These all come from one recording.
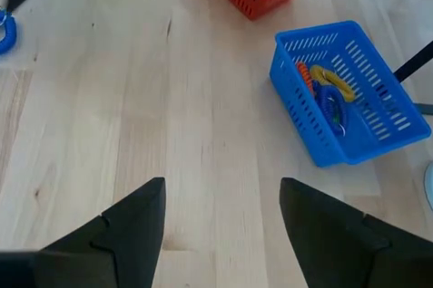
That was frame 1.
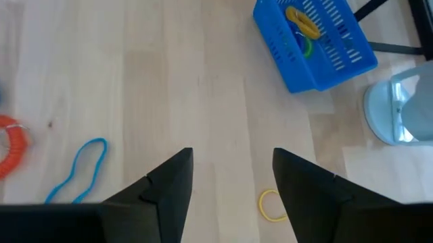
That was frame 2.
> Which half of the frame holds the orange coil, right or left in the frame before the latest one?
Right
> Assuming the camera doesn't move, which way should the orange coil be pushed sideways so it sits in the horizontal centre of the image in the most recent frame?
Right
